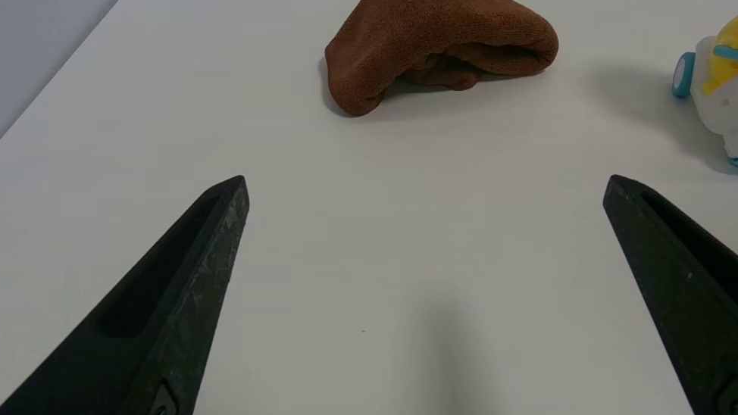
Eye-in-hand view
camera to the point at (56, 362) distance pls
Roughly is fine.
7 centimeters
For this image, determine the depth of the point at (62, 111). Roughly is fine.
33 centimeters
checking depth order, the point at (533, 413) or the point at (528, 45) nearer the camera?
the point at (533, 413)
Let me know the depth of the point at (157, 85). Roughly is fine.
34 centimeters
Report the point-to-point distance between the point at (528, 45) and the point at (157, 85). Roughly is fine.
25 centimeters
